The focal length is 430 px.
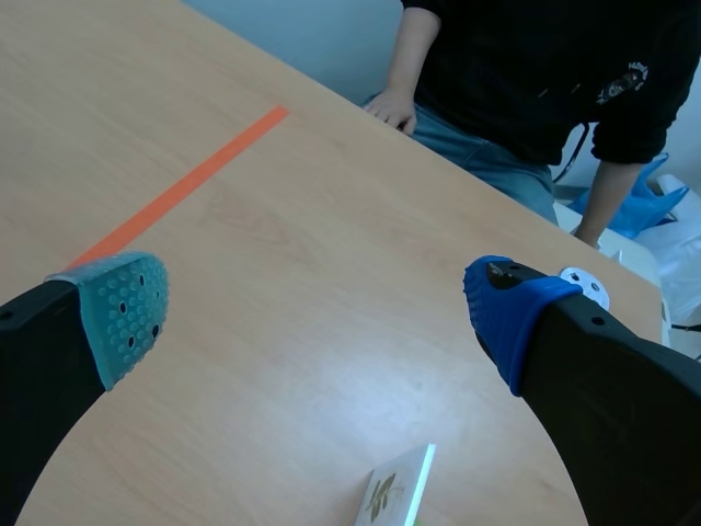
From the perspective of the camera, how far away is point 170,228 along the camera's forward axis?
43.1 centimetres

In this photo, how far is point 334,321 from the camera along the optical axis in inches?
16.94

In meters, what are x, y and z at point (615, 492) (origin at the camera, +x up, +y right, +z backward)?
(-0.038, 0.043, -0.070)

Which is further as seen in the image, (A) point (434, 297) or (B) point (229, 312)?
(A) point (434, 297)

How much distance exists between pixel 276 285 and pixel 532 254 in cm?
36.5

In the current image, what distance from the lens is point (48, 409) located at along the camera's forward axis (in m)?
0.08

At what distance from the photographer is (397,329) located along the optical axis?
449 mm

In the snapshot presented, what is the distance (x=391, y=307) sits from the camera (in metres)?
0.46

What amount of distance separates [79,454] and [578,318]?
350mm

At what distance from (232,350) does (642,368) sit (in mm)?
356

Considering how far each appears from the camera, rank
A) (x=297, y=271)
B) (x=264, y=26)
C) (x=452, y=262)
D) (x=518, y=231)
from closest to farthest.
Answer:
1. (x=297, y=271)
2. (x=452, y=262)
3. (x=518, y=231)
4. (x=264, y=26)

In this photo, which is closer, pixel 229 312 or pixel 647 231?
pixel 229 312

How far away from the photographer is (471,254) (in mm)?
552

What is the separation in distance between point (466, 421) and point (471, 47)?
67.3 cm

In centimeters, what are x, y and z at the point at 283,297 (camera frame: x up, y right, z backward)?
(-3.7, -7.4, -42.7)

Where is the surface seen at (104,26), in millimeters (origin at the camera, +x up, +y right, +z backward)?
(322, -348, -582)

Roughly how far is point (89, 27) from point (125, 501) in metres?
0.59

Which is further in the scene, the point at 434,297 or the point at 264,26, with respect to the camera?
the point at 264,26

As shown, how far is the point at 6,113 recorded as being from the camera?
0.45 metres

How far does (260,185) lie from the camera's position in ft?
1.65

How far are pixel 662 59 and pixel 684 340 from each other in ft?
3.15

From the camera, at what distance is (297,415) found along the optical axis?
0.36m

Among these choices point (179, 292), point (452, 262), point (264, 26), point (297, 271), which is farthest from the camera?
point (264, 26)
